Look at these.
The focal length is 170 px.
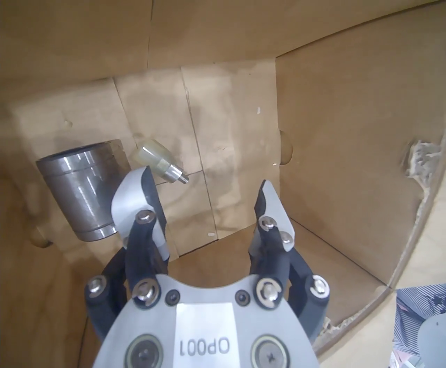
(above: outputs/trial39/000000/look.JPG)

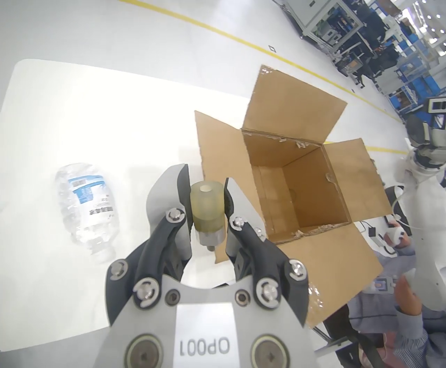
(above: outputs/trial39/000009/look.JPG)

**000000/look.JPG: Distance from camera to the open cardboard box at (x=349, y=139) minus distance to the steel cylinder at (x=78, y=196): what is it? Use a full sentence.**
Depth-wise, the open cardboard box at (x=349, y=139) exceeds the steel cylinder at (x=78, y=196) by 27 millimetres.

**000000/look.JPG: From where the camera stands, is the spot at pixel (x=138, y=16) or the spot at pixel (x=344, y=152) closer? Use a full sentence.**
Between the spot at pixel (x=138, y=16) and the spot at pixel (x=344, y=152), the one closer to the camera is the spot at pixel (x=138, y=16).

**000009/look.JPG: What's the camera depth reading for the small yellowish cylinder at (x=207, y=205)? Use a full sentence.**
The range from the camera to the small yellowish cylinder at (x=207, y=205) is 107 millimetres.

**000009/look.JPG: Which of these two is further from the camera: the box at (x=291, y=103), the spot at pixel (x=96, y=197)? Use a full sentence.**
In terms of distance to the camera, between the box at (x=291, y=103) and the spot at pixel (x=96, y=197) the larger belongs to the box at (x=291, y=103).

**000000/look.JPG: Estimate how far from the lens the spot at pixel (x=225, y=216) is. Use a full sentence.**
The spot at pixel (x=225, y=216) appears at a camera distance of 235 millimetres.

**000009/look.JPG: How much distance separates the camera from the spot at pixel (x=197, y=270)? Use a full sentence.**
The picture puts the spot at pixel (x=197, y=270) at a depth of 369 millimetres.

